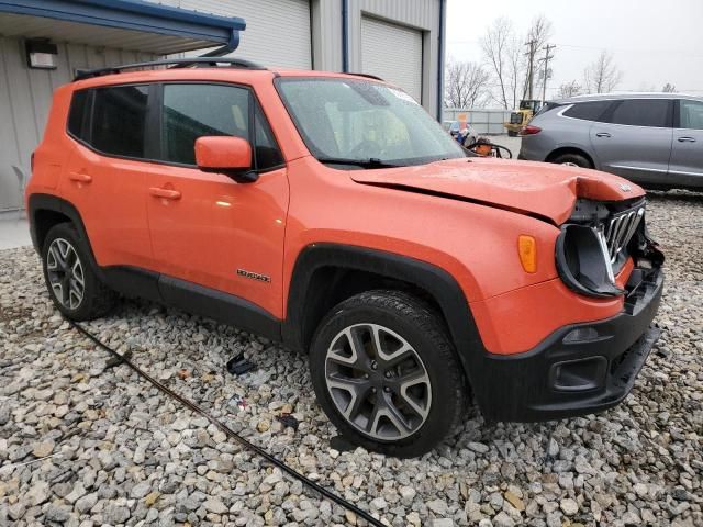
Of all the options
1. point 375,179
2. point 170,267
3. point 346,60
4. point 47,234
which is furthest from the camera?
point 346,60

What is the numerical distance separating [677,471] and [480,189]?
1571 mm

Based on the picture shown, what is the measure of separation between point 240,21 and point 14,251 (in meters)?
4.65

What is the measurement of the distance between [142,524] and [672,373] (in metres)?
3.07

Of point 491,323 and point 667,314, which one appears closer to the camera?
point 491,323

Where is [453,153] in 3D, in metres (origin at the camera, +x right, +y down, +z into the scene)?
(0.62, -0.67, 3.33)

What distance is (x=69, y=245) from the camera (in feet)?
13.0

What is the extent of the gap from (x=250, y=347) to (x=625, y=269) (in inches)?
91.0

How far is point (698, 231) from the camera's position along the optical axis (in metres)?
7.24

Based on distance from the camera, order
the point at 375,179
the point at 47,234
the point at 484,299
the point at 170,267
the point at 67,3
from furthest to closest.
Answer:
the point at 67,3
the point at 47,234
the point at 170,267
the point at 375,179
the point at 484,299

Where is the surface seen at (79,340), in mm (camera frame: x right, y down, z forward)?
(-1905, 543, 3832)

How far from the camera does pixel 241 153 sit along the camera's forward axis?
259cm

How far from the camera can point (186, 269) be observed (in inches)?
125

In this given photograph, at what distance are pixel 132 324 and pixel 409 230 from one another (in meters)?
2.71

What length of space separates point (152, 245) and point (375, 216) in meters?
1.64

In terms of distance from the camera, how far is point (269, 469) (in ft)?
8.14

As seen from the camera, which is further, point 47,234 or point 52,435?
point 47,234

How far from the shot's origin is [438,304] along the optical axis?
231 cm

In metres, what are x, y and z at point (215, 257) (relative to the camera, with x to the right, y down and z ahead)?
(-0.73, -0.03, 2.95)

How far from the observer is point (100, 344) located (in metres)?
3.72

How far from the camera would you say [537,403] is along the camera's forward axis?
83.8 inches

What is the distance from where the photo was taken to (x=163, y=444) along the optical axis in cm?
265

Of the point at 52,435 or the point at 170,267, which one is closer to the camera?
the point at 52,435
